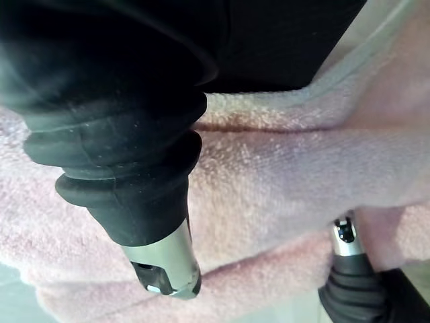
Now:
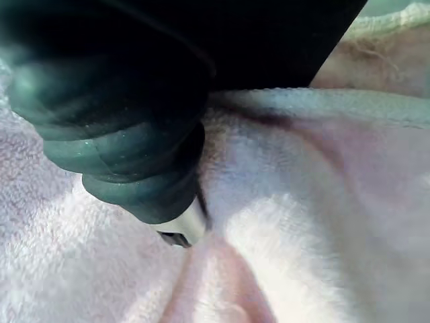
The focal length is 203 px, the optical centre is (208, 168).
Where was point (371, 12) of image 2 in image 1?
out of view
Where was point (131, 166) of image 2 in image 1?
on the gripper
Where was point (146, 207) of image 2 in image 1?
on the gripper
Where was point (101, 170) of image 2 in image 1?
on the gripper
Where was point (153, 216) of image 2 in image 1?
on the gripper
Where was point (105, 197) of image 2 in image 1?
on the gripper
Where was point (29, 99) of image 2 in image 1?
on the gripper
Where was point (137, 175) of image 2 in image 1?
on the gripper
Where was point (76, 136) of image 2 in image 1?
on the gripper
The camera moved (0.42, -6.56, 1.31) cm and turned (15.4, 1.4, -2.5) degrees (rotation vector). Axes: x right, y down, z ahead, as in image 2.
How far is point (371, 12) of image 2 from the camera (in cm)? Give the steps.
Match in image 1: out of view, so can't triangulate
Estimated depth ≈ 10.3 cm
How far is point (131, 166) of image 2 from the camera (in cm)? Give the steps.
Match in image 1: it moves with the camera, so can't triangulate
Estimated depth ≈ 5.4 cm
